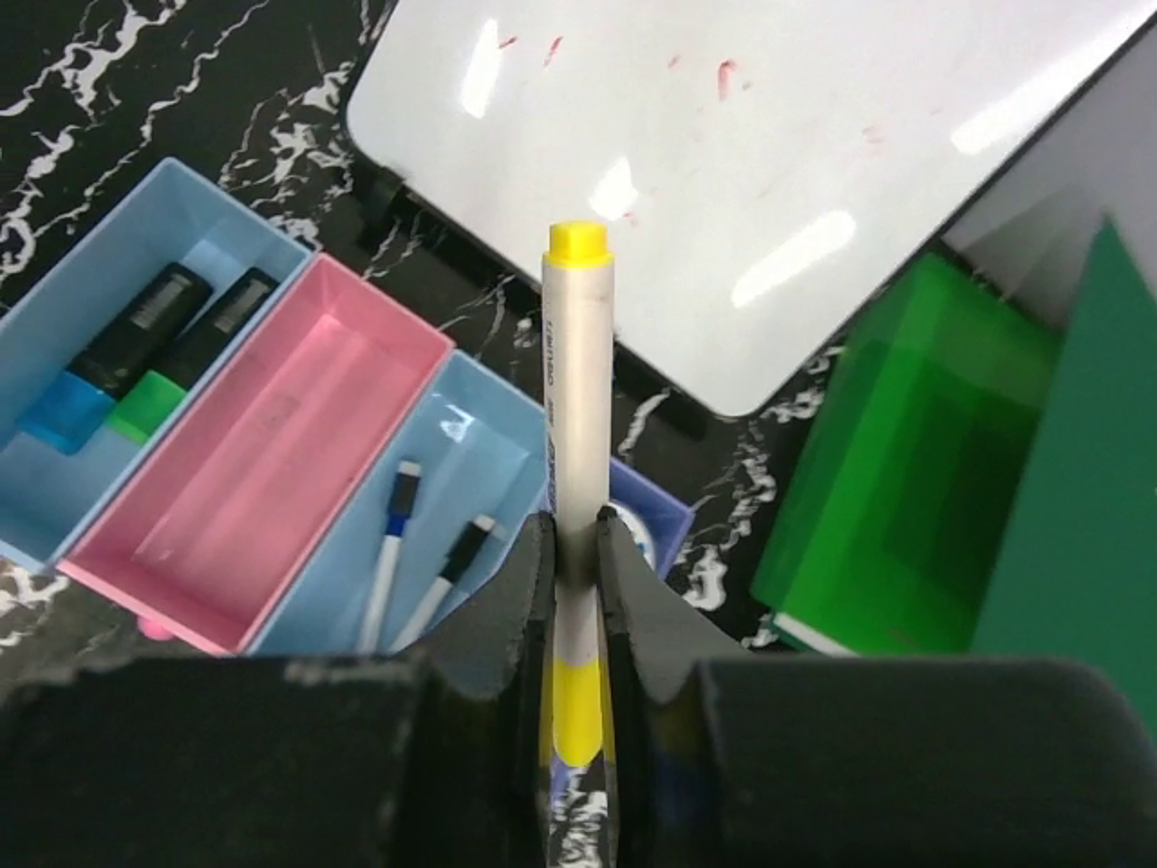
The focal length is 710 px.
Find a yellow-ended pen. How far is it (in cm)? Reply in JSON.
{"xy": [575, 263], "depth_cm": 12.0}
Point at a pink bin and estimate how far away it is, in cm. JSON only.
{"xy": [210, 532], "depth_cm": 34.8}
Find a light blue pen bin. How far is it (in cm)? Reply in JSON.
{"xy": [174, 217], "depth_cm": 33.5}
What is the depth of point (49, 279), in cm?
28.3
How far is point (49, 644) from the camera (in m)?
0.320
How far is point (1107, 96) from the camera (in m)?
0.434
